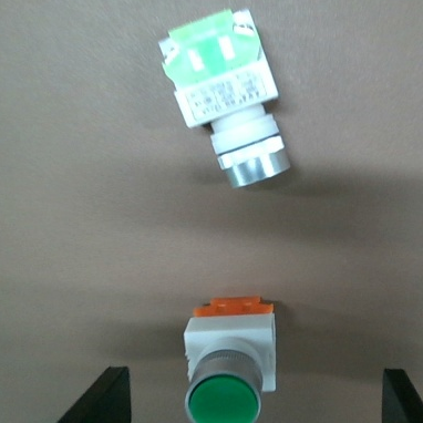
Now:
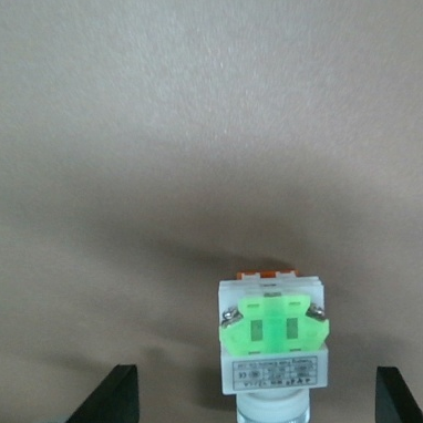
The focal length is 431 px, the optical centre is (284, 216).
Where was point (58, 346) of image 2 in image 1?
[66, 153]
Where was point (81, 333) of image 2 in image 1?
[80, 136]
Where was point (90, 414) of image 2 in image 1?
on the gripper
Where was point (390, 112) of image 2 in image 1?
out of view
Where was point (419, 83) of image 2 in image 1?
out of view
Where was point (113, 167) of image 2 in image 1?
out of view
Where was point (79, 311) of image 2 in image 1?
[71, 115]
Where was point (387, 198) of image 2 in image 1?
out of view
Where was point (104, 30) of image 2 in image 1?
out of view
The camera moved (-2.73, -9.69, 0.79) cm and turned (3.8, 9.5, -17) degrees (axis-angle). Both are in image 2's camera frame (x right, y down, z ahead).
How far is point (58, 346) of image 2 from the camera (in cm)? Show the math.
Match in image 1: (66, 153)
Lens distortion: small
With the camera's turn undone = (66, 153) rotated by (-3.8, -9.5, 17) degrees = (-1, 100)
Shift in y = 100 - 346 = -246 px
Pixels from centre = 100 - 216 = -116 px
Depth = (focal length · move down - pixels from centre · move ahead) / shift = (431 · (-9.69) - (-116) · 0.79) / (-246) = (-4176.39 - (-91.64)) / (-246) = -4084.75 / (-246) = 16.6 cm
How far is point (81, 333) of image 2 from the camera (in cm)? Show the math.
Match in image 1: (80, 136)
Lens distortion: small
With the camera's turn undone = (80, 136) rotated by (-3.8, -9.5, 17) degrees = (21, 88)
Shift in y = 88 - 333 = -245 px
Pixels from centre = 88 - 216 = -128 px
Depth = (focal length · move down - pixels from centre · move ahead) / shift = (431 · (-9.69) - (-128) · 0.79) / (-245) = (-4176.39 - (-101.12)) / (-245) = -4075.27 / (-245) = 16.6 cm
